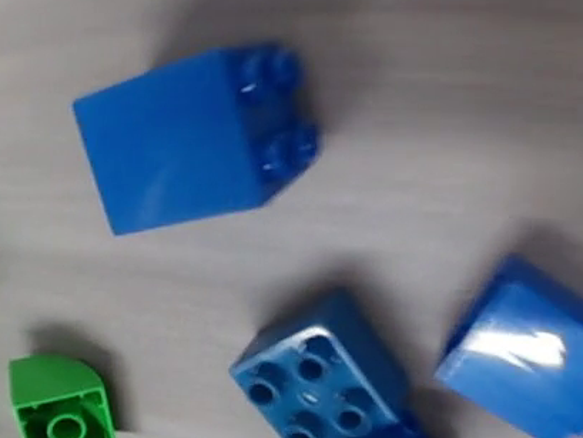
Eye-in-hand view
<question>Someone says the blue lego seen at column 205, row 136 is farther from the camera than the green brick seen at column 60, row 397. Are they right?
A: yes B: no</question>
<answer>B</answer>
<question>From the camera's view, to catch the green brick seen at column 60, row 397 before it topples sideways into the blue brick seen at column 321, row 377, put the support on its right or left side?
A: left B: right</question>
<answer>B</answer>
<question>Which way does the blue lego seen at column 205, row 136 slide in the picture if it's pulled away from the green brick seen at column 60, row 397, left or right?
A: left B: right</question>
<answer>B</answer>
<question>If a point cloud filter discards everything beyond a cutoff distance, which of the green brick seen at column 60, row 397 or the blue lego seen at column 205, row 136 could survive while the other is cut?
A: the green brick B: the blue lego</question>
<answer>B</answer>
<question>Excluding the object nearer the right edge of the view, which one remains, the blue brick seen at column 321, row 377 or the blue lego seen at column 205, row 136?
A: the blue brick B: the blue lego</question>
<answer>B</answer>
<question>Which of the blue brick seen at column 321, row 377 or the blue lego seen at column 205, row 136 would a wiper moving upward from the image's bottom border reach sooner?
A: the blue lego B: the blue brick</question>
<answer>B</answer>
